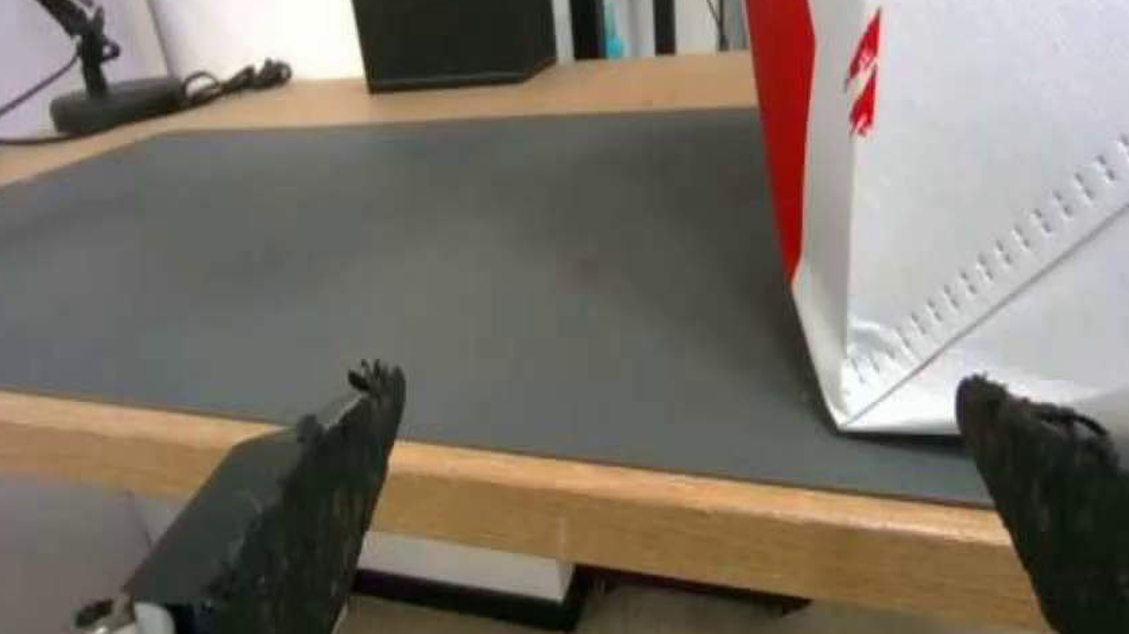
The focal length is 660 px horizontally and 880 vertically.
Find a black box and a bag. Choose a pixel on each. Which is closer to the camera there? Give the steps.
Black box: pixel (453, 19), depth ≈ 73.3 cm
Bag: pixel (1039, 163), depth ≈ 18.0 cm
Comparison: 18.0 < 73.3
Closer to the camera: bag
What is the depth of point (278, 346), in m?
0.30
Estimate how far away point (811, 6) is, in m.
0.20
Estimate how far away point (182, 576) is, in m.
0.07
